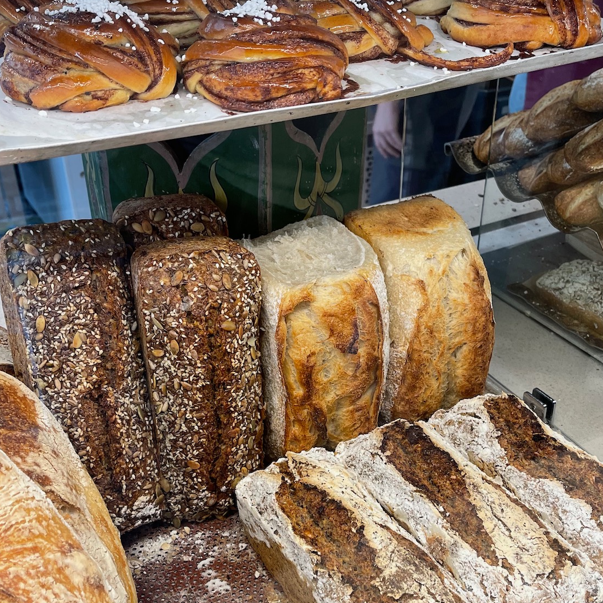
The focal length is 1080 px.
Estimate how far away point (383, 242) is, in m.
0.88
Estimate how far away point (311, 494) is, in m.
0.77
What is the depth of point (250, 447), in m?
0.84
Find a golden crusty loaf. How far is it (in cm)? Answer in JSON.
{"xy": [370, 593], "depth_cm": 70.6}
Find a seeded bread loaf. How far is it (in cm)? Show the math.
Location: (84, 353)
Opposite edges: (42, 226), (139, 523)
Span in the image = sqrt((139 - 42)**2 + (523 - 226)**2) = 312 px
Actual span ~ 22.3 cm
Distance = focal length * actual span / span in the image = 1080 * 22.3 / 312 = 77.2 cm
